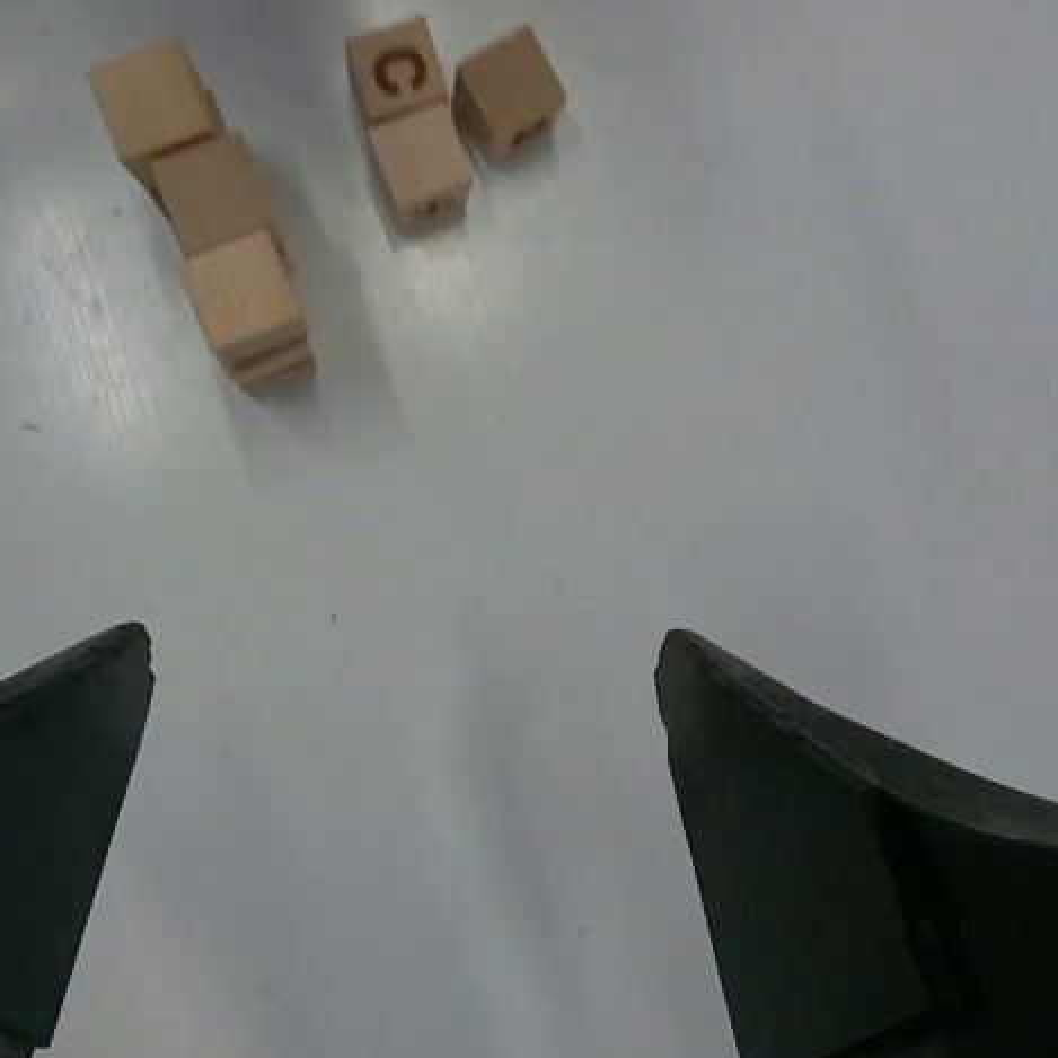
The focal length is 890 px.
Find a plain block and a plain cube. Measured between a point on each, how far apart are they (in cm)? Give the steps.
Plain block: at (242, 294), depth ≈ 26.7 cm
Plain cube: at (152, 100), depth ≈ 26.2 cm
Gap across the image ≈ 6.3 cm
Depth gap = 26.7 - 26.2 = 0.5 cm
Straight-line distance = √(gap across the image² + depth gap²) = √(6.3² + 0.5²) = 6.3 cm
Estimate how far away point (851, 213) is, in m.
0.35
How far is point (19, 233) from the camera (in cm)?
33.4
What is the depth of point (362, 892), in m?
0.35
